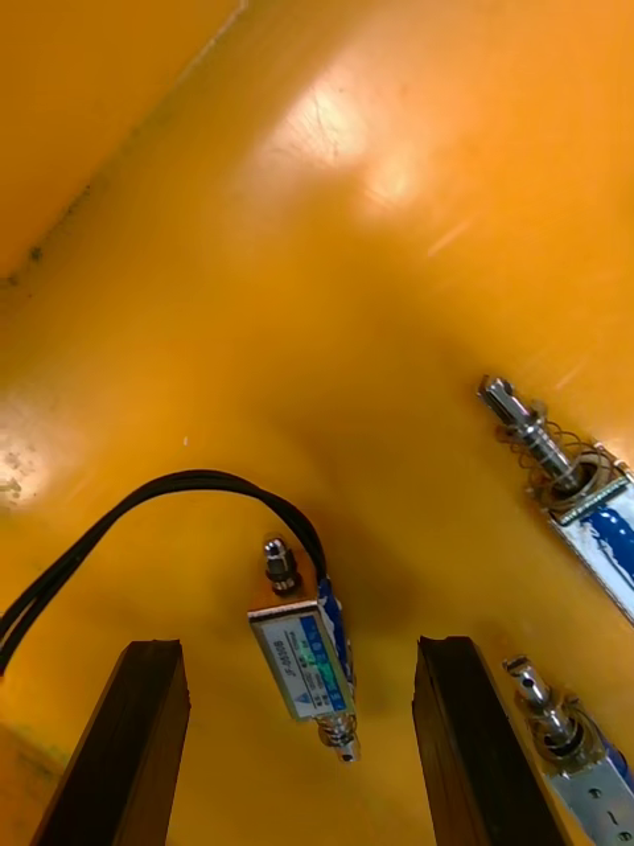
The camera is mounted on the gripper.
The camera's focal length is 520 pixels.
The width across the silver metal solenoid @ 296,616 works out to 0.015 m.
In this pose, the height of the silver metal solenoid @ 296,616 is 0.016 m.
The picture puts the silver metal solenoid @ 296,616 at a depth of 0.091 m.
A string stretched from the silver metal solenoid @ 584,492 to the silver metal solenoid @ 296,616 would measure 0.053 m.
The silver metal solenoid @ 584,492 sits 0.084 m from the camera.
